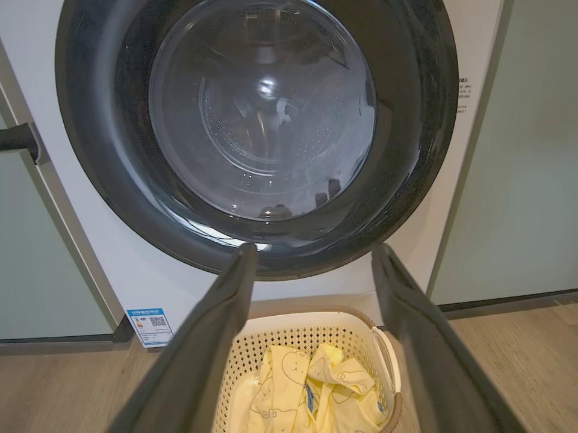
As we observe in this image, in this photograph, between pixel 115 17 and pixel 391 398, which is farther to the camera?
pixel 391 398

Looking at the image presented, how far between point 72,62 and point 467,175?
53.7cm

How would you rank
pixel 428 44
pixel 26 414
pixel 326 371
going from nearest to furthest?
1. pixel 428 44
2. pixel 326 371
3. pixel 26 414

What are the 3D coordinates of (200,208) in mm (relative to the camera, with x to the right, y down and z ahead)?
(-130, -11, 450)

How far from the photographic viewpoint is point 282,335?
56.3cm

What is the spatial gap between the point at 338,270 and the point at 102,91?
1.423 feet

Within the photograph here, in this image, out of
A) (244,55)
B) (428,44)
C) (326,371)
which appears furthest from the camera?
(326,371)

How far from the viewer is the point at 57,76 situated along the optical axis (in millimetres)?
330

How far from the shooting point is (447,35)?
0.296m

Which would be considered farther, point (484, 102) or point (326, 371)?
point (326, 371)

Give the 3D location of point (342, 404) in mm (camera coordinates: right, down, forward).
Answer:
(81, 288, 446)

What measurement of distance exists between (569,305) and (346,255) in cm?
68.6

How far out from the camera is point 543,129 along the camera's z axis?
0.400 metres

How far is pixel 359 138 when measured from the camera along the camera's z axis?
0.398 metres

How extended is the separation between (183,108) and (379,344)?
17.93 inches

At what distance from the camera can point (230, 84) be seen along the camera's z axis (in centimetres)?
38.3

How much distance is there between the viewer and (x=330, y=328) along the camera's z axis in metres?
0.556

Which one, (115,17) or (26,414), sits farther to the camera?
(26,414)

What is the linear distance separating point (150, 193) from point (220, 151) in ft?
0.366

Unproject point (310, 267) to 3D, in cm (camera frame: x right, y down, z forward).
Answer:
(3.6, 8.2, 47.2)

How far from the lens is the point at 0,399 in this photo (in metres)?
0.617

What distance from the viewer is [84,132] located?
0.364 meters

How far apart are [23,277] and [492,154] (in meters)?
0.794
